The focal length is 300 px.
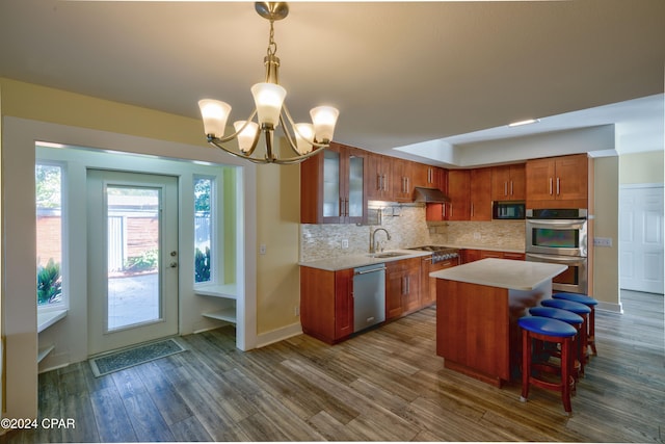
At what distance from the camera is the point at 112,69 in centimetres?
191

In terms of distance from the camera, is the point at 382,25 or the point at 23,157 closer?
the point at 382,25

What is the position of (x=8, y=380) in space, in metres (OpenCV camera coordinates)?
(-2.24, 1.09, 2.05)

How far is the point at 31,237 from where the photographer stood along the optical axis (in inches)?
83.6

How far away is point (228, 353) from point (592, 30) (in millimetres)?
3804

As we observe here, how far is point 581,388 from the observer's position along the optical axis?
248 cm

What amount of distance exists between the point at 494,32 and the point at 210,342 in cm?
383

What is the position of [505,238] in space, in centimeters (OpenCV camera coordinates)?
(311, 30, 533)

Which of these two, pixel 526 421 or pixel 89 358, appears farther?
pixel 89 358

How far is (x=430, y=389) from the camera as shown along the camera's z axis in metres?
2.48

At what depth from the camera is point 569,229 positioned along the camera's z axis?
14.0 feet

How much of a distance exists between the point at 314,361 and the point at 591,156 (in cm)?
486

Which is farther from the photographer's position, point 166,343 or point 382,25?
point 166,343

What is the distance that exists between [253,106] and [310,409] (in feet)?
8.13

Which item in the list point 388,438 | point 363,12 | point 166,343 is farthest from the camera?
point 166,343

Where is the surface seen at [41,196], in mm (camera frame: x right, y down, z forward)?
(-2778, -248, 2824)

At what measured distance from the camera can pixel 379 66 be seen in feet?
6.08

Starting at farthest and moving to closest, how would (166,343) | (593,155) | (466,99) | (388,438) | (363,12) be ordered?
(593,155) > (166,343) > (466,99) > (388,438) > (363,12)

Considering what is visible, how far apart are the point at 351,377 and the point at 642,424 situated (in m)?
2.06

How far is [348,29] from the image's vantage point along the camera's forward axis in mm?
1496

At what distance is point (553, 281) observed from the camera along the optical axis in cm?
441

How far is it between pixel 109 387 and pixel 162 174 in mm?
2216

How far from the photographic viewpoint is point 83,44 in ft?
5.36
